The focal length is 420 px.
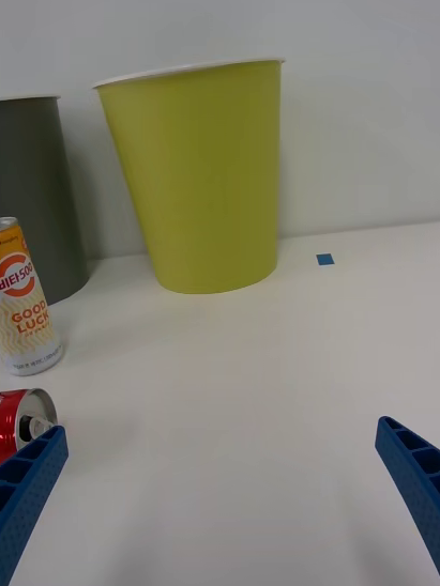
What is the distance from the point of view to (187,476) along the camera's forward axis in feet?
0.827

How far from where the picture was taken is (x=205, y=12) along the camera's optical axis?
1.716 ft

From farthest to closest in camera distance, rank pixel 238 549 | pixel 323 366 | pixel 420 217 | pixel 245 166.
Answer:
pixel 420 217 > pixel 245 166 > pixel 323 366 > pixel 238 549

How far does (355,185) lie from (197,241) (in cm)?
28.5

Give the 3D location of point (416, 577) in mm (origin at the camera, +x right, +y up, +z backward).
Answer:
(89, -130, -183)

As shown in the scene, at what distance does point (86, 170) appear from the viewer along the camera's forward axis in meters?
0.612

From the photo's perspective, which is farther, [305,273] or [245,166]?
[305,273]

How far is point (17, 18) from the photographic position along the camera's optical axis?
0.530 m

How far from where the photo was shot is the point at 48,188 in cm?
49.3

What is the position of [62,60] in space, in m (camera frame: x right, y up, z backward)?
(-0.202, 0.298, -0.548)

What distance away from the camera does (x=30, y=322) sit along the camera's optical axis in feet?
1.189

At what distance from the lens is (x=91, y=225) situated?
0.649m

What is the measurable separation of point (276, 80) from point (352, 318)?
0.837 feet

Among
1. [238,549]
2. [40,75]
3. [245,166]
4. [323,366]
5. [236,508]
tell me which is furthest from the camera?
[40,75]

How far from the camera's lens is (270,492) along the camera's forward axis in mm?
234

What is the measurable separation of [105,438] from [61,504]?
5.5cm

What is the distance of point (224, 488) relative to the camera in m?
0.241

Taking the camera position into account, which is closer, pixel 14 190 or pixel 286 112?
pixel 14 190

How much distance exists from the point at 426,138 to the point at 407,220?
11.6 cm

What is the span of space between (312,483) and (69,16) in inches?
23.08

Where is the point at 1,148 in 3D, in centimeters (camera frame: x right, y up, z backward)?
(-22.7, 15.0, -44.1)

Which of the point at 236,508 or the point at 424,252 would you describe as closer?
the point at 236,508

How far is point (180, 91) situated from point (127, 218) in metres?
0.283
